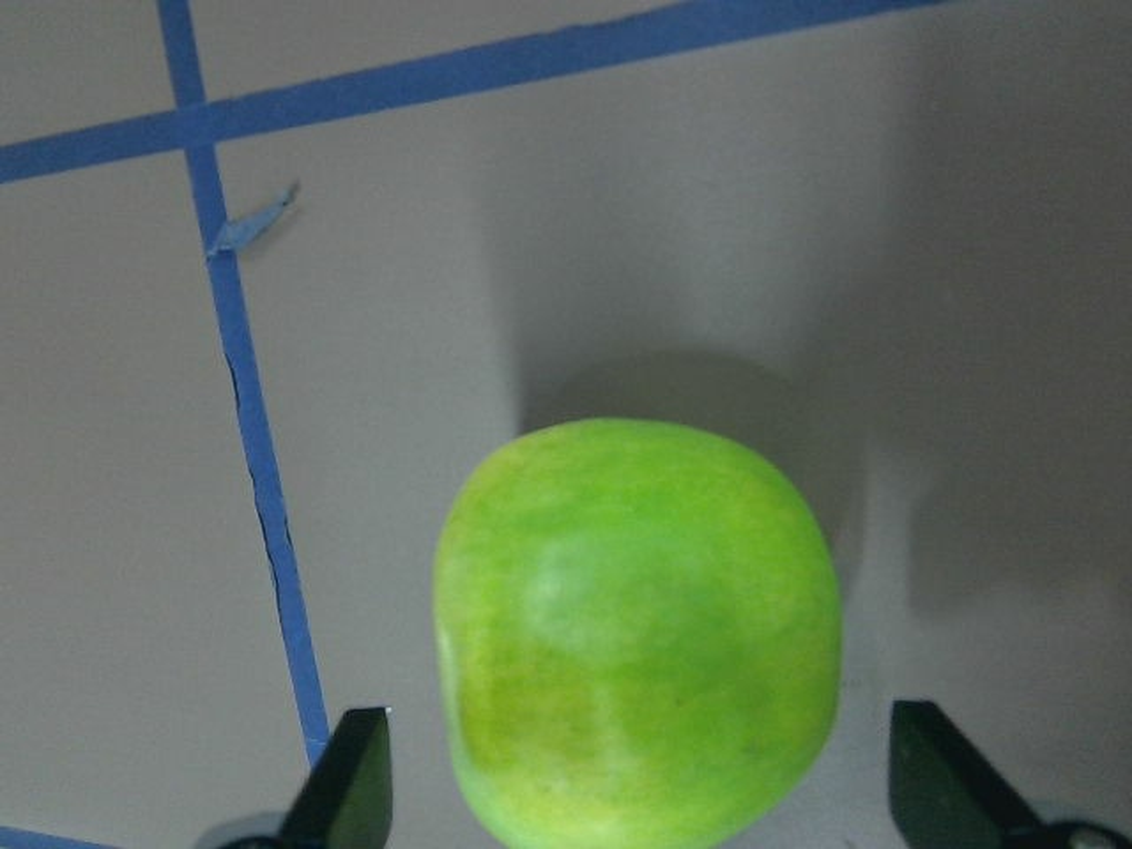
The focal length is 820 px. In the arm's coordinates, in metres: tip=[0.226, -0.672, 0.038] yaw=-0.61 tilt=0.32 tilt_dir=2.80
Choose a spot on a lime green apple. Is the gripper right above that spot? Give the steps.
Lime green apple: pixel (639, 605)
Spot straight below the gripper: (634, 722)
Gap right in the picture ~ 0.008 m
Gap up in the picture ~ 0.036 m
Picture right, in the arm's axes = (cos(yaw), sin(yaw)) = (cos(-0.61), sin(-0.61)) = (0.820, -0.573)
Picture up, in the arm's axes = (-sin(yaw), cos(yaw)) = (0.573, 0.820)
Move = gap right * picture right + gap up * picture up = 0.008 * (0.820, -0.573) + 0.036 * (0.573, 0.820) = (0.027, 0.025) m
New position = tip + move = (0.226, -0.672) + (0.027, 0.025) = (0.253, -0.647) m
Length of the move = sqrt(0.027**2 + 0.025**2) = 0.037 m
Lined up (within 0.02 m)? 0.037 >= 0.02, so no
